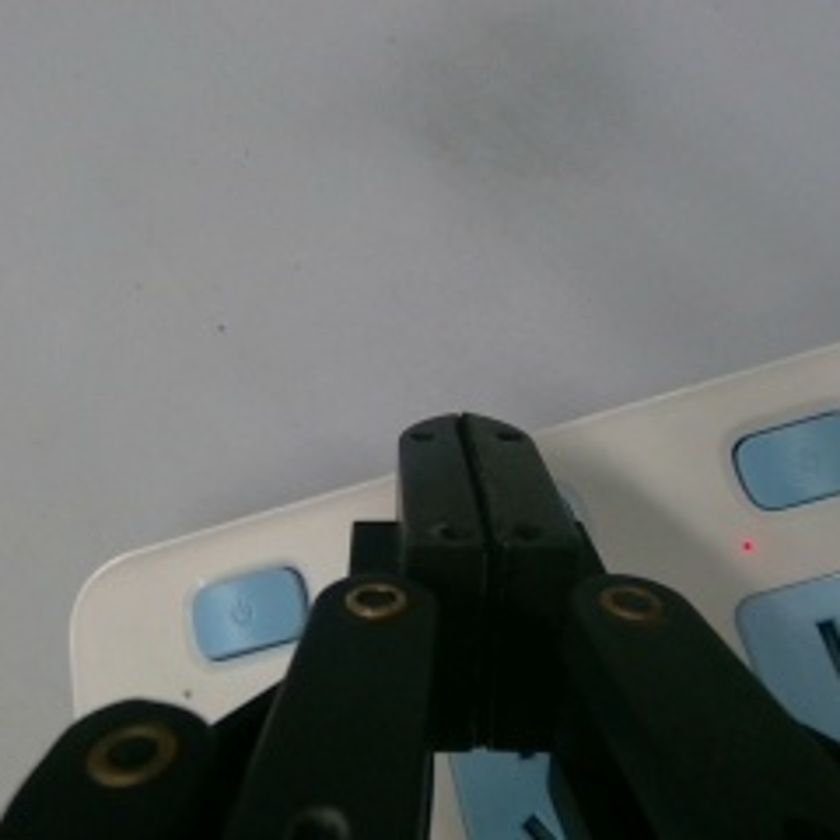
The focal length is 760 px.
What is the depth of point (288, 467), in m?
0.155
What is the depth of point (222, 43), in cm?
19.7
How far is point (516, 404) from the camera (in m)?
0.147
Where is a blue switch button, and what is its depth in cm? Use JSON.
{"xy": [806, 463], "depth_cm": 10.6}
